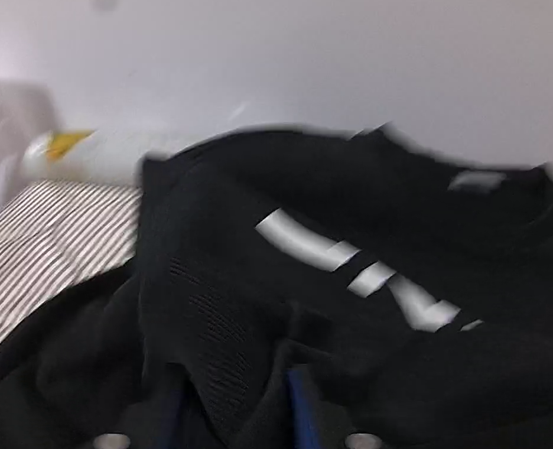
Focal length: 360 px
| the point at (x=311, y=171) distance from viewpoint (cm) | 21.1 |
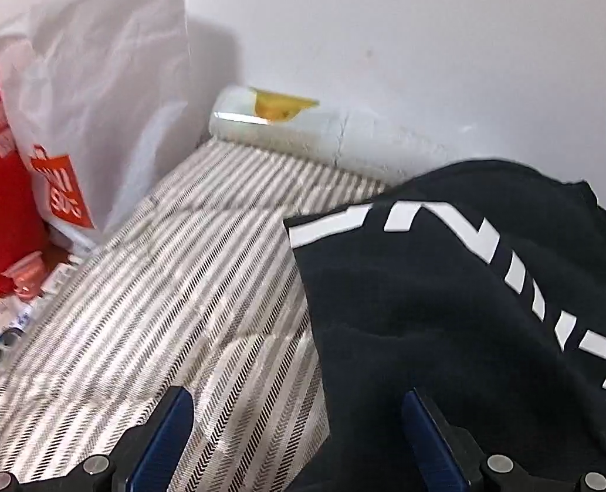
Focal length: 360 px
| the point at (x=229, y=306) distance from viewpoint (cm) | 18.0 |
